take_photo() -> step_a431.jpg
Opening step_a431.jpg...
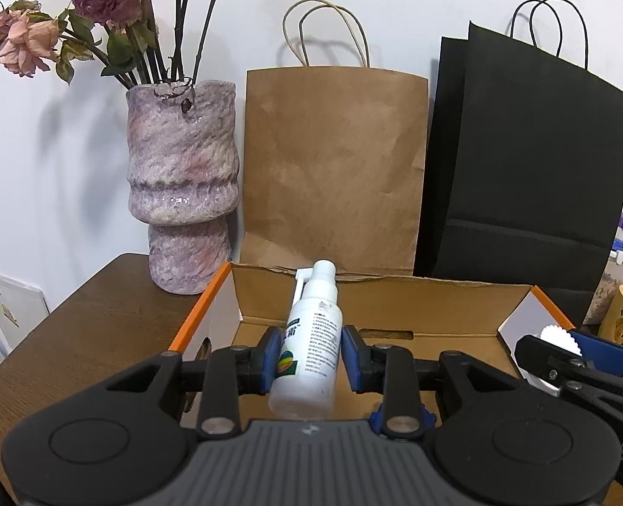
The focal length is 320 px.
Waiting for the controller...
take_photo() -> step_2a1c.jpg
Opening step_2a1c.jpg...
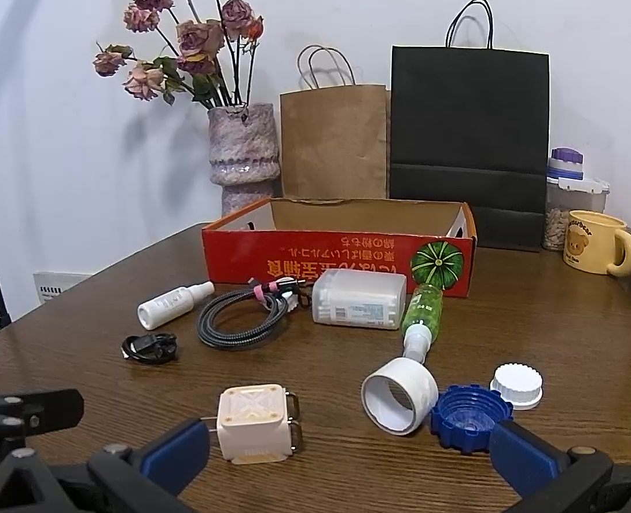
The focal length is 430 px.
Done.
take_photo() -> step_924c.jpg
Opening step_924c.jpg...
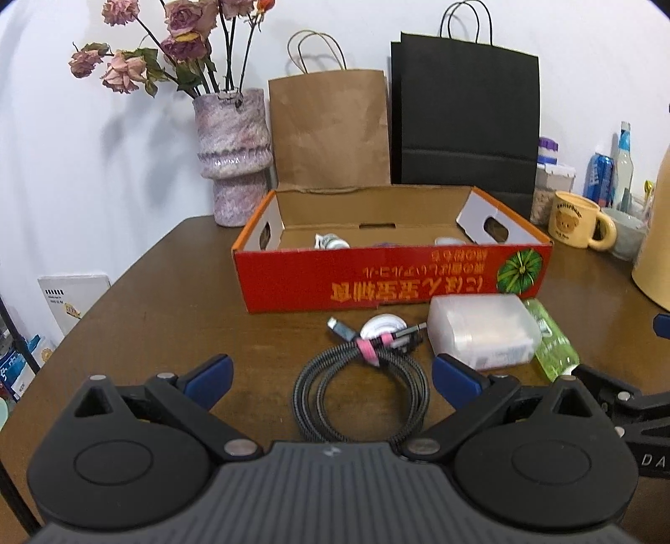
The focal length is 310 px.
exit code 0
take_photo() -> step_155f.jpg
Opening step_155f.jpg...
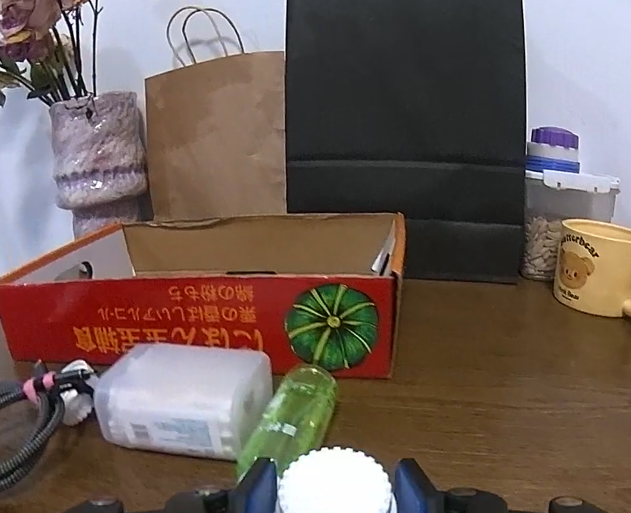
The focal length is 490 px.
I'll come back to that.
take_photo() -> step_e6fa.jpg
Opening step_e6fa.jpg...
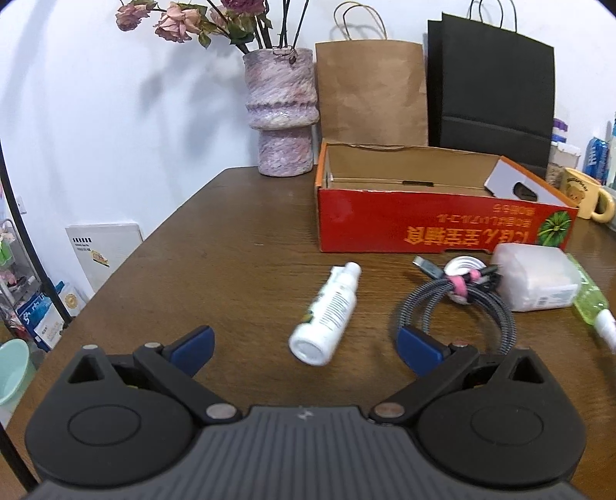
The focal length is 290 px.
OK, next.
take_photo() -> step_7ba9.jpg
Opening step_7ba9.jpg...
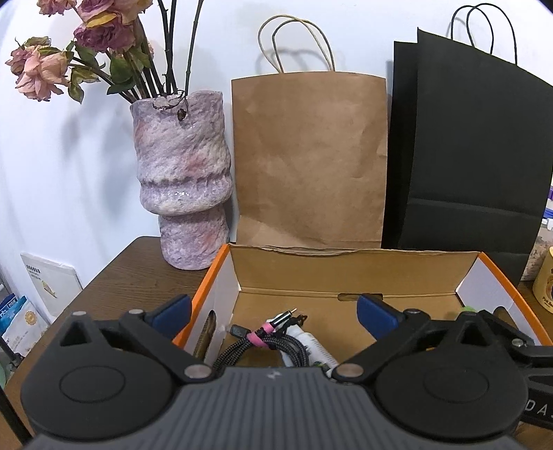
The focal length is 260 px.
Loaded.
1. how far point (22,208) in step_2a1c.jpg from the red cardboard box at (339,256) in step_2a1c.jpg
Measured in 3D, the distance from point (22,208) in step_2a1c.jpg to the red cardboard box at (339,256) in step_2a1c.jpg is 1245 mm.
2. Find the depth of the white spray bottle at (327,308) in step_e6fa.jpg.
The camera depth at the white spray bottle at (327,308) in step_e6fa.jpg is 191 mm.
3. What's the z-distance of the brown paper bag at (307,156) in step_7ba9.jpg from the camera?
Along the camera's viewing axis, the brown paper bag at (307,156) in step_7ba9.jpg is 315 mm out.
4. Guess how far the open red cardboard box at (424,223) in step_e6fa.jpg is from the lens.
The open red cardboard box at (424,223) in step_e6fa.jpg lies at roughly 266 mm from the camera.
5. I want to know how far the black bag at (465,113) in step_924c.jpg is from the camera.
Looking through the camera, the black bag at (465,113) in step_924c.jpg is about 422 mm away.
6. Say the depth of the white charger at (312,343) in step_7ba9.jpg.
Looking through the camera, the white charger at (312,343) in step_7ba9.jpg is about 211 mm away.
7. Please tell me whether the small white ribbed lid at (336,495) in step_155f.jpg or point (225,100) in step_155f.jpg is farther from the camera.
Of the small white ribbed lid at (336,495) in step_155f.jpg and point (225,100) in step_155f.jpg, the one farther from the camera is point (225,100) in step_155f.jpg.
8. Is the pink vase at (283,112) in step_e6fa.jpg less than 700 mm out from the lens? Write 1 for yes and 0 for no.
1
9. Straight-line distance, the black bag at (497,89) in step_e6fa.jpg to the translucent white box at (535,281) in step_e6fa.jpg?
Straight-line distance, the black bag at (497,89) in step_e6fa.jpg to the translucent white box at (535,281) in step_e6fa.jpg: 396 mm.
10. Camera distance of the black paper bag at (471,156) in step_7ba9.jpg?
Measured from the camera, the black paper bag at (471,156) in step_7ba9.jpg is 234 mm away.
